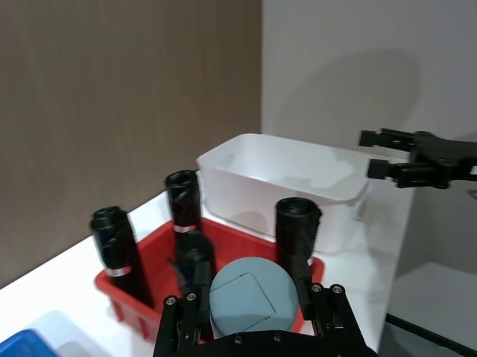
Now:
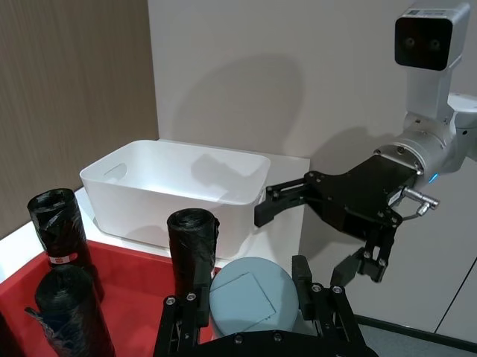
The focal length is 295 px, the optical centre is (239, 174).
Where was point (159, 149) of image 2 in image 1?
[265, 142]
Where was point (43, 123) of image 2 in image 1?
[171, 115]
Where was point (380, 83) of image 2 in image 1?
out of view
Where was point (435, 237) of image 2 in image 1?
out of view
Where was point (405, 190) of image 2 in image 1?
out of view
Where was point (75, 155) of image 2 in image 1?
[192, 144]
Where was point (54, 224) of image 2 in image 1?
[182, 198]
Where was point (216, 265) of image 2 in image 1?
[313, 254]
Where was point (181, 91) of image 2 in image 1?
[287, 87]
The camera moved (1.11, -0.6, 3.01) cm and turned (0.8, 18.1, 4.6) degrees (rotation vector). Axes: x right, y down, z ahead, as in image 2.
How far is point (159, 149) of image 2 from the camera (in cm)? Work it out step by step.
In image 1: (265, 142)
Lens distortion: small
With the camera's turn undone = (265, 142) rotated by (-0.8, -18.1, -4.6) degrees = (168, 147)
Shift in x = 168 − 159 = 9 px, too small to triangulate
Estimated depth ≈ 63.0 cm
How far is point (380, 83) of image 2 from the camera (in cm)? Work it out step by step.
In image 1: out of view, so can't triangulate
Estimated depth ≈ 74.9 cm
